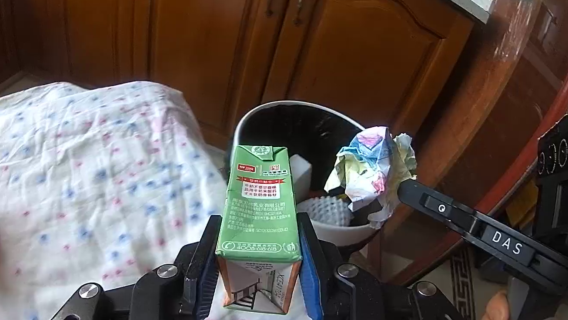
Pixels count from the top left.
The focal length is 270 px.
Q: Determine the physical width of the green milk carton. Answer in a sentence.
A: I'd put it at 30 mm.
Q: I want to know how far the green milk carton is from the camera. Tell me briefly.
A: About 95 mm from the camera.
